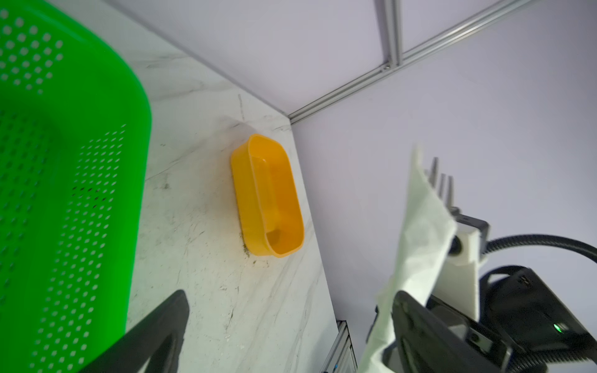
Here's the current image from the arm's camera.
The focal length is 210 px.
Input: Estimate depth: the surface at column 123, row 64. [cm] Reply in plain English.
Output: The camera sees the surface at column 123, row 64 at a depth of 20.5 centimeters.
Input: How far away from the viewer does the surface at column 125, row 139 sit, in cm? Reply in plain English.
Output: Measured from the camera, the surface at column 125, row 139 is 20.6 centimeters away.
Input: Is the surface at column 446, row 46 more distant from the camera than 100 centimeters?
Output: no
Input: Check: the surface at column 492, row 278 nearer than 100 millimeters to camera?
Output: no
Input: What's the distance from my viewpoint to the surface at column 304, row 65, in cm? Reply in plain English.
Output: From where the picture was taken, the surface at column 304, row 65 is about 59.6 centimeters away.
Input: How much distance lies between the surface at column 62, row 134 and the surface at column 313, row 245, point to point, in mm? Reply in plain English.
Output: From the surface at column 62, row 134 to the surface at column 313, row 245 it is 601 millimeters.
